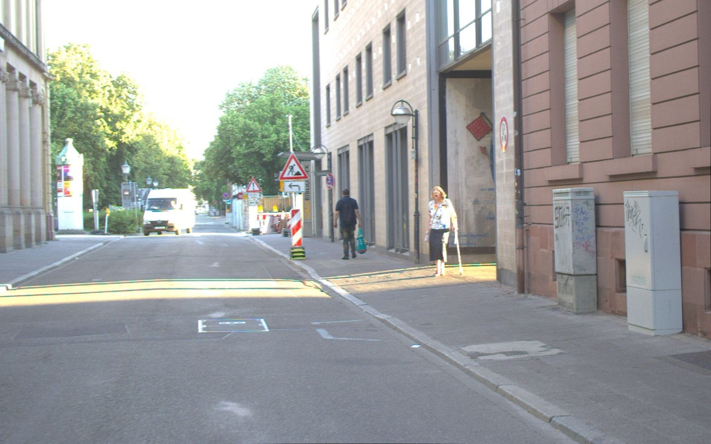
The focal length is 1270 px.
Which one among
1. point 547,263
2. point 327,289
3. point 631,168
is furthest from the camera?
point 327,289

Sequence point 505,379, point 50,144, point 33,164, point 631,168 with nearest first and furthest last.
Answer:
point 505,379 < point 631,168 < point 33,164 < point 50,144

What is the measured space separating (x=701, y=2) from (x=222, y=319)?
775 cm

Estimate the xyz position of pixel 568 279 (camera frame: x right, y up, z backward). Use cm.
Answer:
(276, -79, -1628)

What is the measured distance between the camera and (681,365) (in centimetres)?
1107

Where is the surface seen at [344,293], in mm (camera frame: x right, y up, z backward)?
(-142, -1314, -22126)

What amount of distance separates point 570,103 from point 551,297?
108 inches

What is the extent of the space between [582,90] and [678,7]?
14.3ft

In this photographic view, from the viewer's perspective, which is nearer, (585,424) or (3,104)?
(585,424)

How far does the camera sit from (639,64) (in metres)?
15.2

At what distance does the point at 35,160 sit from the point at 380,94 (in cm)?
1669

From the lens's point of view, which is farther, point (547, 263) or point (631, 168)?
point (547, 263)

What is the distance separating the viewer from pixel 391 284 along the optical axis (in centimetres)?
2330

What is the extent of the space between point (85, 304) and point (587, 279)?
8355 mm

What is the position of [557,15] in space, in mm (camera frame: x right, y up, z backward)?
(2873, 2823, -17866)

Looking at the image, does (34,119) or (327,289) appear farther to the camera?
(34,119)

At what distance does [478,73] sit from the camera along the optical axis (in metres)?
27.7

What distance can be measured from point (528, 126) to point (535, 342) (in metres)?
6.57

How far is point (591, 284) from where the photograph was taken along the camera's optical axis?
15.7 m

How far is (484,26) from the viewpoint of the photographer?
2354 cm

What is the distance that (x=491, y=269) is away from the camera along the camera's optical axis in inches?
993

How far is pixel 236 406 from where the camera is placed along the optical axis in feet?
31.9

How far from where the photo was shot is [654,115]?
14679 millimetres
